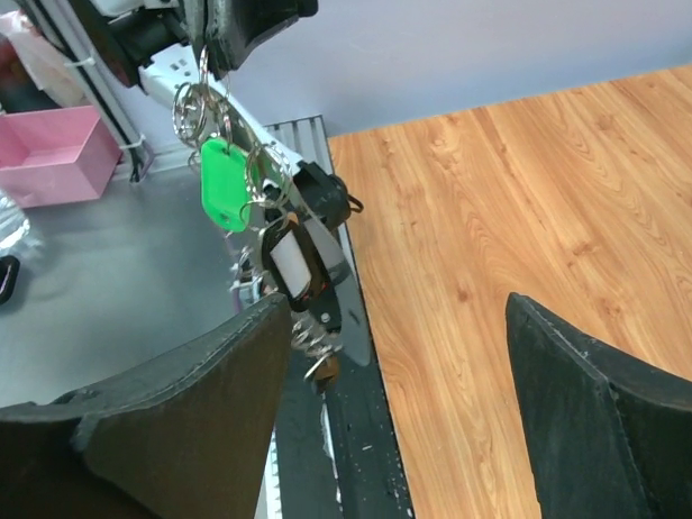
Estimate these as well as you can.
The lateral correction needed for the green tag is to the left.
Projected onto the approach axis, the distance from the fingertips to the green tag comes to 0.04 metres.
